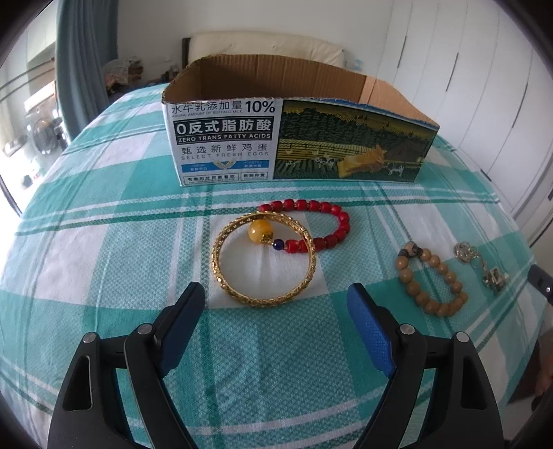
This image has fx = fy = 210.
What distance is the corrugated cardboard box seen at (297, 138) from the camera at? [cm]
16.2 centimeters
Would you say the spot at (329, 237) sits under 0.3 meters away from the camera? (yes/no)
Yes
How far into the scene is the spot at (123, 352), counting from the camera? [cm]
5.4 centimeters
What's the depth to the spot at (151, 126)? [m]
0.261 meters
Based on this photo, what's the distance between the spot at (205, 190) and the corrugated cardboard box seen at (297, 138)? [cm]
9.0 centimeters
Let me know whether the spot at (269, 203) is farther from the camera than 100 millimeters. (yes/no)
Yes
